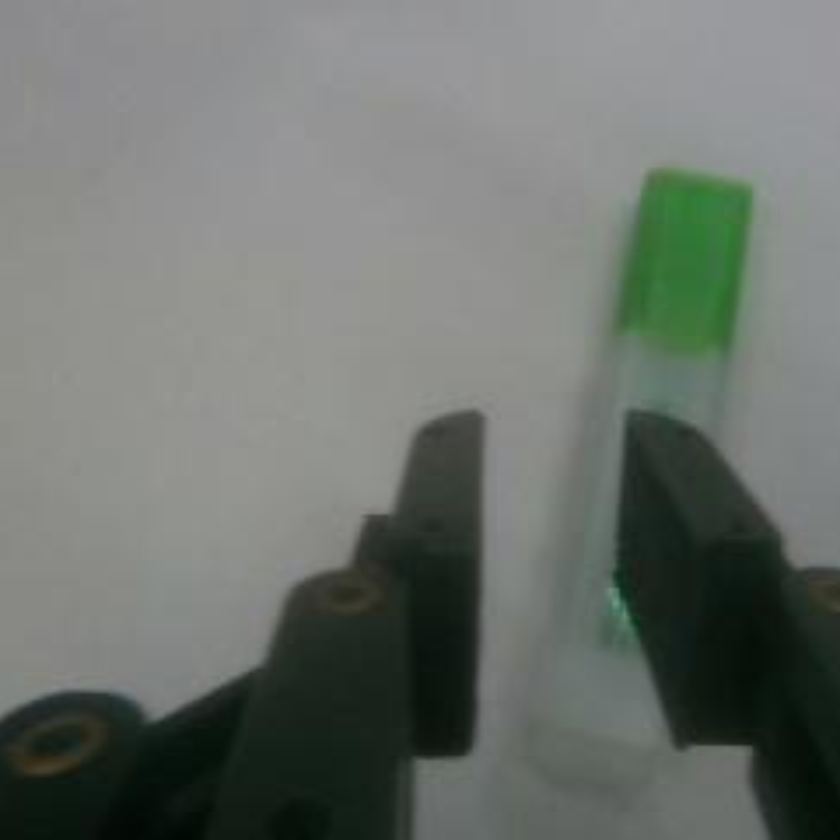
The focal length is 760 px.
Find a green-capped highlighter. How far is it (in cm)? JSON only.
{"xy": [596, 726], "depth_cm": 13.8}
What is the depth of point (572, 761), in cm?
13.6
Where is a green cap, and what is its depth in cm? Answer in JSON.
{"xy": [680, 292], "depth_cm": 15.3}
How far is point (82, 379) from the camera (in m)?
0.162
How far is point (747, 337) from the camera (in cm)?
16.0
